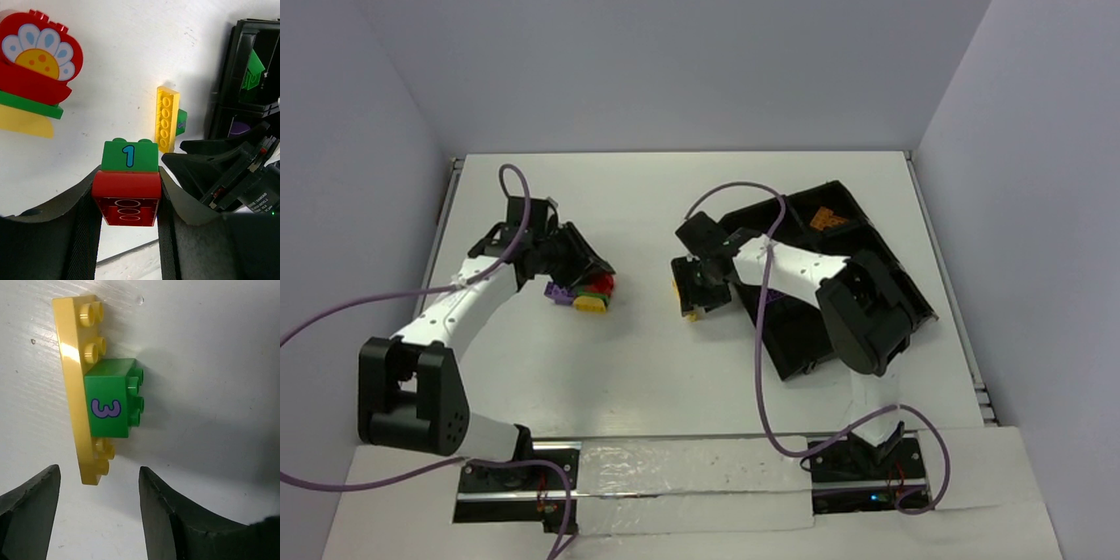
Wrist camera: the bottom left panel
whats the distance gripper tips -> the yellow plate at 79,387 About 5 cm
